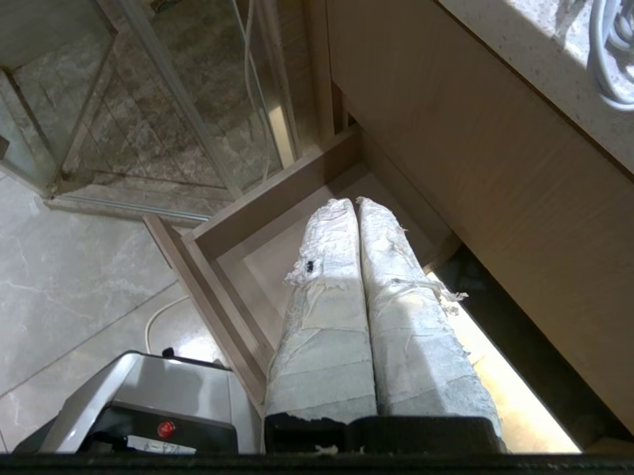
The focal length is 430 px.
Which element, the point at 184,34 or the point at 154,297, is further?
the point at 184,34

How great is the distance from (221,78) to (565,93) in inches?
45.73

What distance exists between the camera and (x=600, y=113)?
0.860 ft

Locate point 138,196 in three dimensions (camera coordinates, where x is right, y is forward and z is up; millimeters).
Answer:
(-476, 1133, 107)

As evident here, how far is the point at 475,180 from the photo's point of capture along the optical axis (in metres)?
0.487

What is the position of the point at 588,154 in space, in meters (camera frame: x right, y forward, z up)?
(0.204, 0.321, 0.063)

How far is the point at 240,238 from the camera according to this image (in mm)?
822

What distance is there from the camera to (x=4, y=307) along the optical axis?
3.596ft

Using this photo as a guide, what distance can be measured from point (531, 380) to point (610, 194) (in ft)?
1.749

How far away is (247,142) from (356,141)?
49.2cm

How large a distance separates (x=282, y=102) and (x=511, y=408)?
809 mm

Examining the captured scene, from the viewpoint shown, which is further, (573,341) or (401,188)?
(401,188)

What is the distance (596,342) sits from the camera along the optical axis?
0.475 meters

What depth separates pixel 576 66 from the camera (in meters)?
0.260

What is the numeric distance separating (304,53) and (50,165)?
0.830 m

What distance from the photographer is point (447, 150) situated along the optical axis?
49.8cm

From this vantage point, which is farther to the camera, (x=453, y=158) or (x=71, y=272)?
(x=71, y=272)

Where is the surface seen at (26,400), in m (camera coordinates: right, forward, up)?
(-0.696, 1.012, -0.388)

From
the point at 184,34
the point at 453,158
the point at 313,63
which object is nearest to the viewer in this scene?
the point at 453,158

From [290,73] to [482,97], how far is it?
0.389 m

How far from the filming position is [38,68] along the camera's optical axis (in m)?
1.339

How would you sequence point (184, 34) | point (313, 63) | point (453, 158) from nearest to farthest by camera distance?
point (453, 158), point (313, 63), point (184, 34)

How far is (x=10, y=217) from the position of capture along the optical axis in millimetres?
1184
